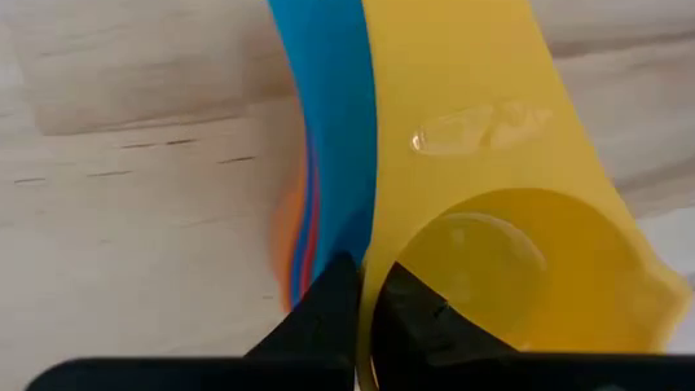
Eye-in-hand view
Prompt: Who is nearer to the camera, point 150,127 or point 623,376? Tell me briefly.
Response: Point 623,376 is the nearer one.

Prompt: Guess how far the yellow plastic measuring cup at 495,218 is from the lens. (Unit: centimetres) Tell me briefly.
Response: Roughly 13.5 cm.

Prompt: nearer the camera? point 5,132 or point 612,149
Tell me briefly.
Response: I'd say point 5,132.

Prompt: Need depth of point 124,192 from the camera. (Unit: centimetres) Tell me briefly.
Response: Its depth is about 15.4 cm.

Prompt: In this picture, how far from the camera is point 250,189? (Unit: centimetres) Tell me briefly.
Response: Close to 17.0 cm.

